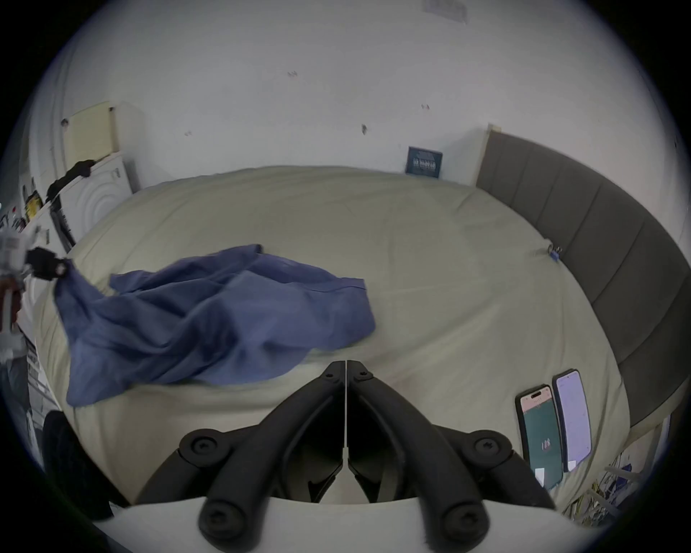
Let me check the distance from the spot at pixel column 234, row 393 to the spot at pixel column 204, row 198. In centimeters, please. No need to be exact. 65 cm.
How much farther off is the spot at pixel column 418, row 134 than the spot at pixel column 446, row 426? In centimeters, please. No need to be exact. 61 cm.
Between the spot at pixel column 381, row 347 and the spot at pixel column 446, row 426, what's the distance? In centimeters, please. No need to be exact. 12 cm.
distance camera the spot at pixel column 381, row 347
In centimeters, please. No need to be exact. 23 cm.
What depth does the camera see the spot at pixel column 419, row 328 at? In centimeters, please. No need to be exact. 25 cm.
